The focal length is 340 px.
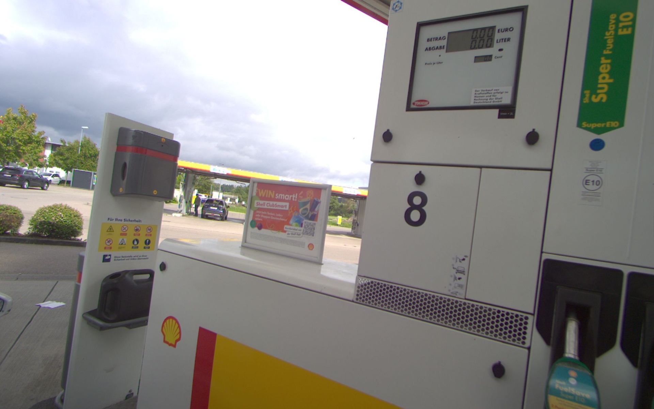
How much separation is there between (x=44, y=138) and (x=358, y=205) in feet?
108

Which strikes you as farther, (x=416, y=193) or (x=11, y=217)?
(x=416, y=193)

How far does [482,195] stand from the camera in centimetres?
2467

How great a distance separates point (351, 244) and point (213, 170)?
10893mm

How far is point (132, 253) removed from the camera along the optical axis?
8.05 m

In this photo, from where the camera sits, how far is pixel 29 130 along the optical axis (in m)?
32.9

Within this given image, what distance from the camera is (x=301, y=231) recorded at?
2508cm

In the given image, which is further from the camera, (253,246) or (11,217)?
(253,246)

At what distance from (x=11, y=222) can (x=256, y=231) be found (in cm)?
1376

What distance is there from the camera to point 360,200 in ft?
98.5

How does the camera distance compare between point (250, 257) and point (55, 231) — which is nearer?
point (55, 231)

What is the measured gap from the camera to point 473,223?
89.8ft

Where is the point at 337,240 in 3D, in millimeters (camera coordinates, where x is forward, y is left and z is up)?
(22807, -609, -1764)

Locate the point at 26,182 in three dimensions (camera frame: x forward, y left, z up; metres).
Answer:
(28.46, 25.57, 2.53)

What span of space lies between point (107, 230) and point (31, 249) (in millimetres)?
5909

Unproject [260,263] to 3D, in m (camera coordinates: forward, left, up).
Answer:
(9.01, 1.84, -1.28)

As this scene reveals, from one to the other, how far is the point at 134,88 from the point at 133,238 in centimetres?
1134

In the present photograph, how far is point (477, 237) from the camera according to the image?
2703 cm

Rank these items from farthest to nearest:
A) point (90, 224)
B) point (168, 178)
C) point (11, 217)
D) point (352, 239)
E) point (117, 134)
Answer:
point (352, 239)
point (90, 224)
point (11, 217)
point (168, 178)
point (117, 134)

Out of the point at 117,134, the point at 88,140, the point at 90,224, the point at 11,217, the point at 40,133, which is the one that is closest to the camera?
the point at 117,134

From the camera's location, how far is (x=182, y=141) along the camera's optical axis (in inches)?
81.7

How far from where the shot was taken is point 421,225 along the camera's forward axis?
2540 cm

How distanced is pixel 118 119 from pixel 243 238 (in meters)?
14.7
